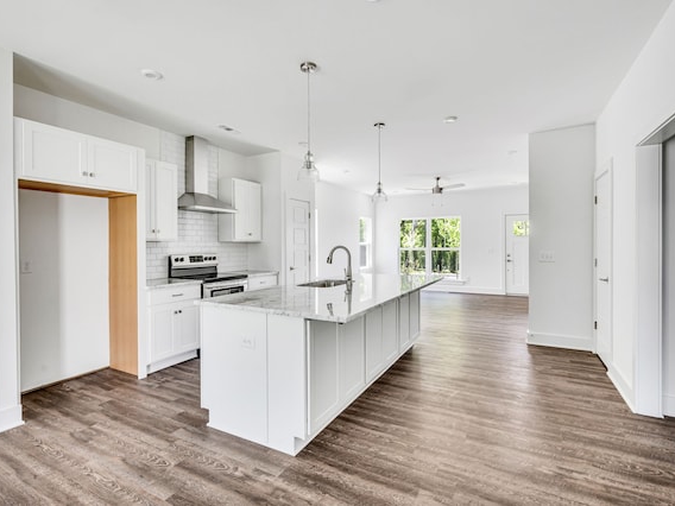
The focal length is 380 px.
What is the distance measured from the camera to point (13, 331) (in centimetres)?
264

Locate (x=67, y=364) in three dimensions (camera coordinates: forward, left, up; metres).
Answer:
(3.52, 2.59, -1.06)

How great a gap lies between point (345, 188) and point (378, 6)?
22.4 feet

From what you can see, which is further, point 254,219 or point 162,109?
point 254,219

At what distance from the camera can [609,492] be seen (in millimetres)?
1945

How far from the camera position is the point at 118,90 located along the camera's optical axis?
3305mm

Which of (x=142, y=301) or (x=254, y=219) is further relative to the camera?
(x=254, y=219)

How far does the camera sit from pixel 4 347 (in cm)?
258

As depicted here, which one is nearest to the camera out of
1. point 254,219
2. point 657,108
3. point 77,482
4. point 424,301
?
point 77,482

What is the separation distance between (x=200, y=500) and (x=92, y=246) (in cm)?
293

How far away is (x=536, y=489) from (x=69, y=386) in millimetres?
3742

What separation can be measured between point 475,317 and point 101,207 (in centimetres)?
577

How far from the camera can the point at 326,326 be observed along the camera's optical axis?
2.47 metres

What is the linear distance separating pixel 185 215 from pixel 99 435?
288cm

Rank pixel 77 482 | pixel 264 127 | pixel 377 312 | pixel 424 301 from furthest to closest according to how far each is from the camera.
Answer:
1. pixel 424 301
2. pixel 264 127
3. pixel 377 312
4. pixel 77 482

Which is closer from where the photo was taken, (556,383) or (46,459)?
(46,459)

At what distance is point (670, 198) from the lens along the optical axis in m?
2.78

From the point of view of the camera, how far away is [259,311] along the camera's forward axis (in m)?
2.37

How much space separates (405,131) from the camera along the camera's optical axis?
4604 mm

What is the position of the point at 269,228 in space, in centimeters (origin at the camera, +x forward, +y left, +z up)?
(564, 104, 37)

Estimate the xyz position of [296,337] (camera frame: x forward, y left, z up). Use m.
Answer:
(2.26, 0.25, -0.51)

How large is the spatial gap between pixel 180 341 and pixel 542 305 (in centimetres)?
427

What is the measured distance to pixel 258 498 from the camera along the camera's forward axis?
1873 mm
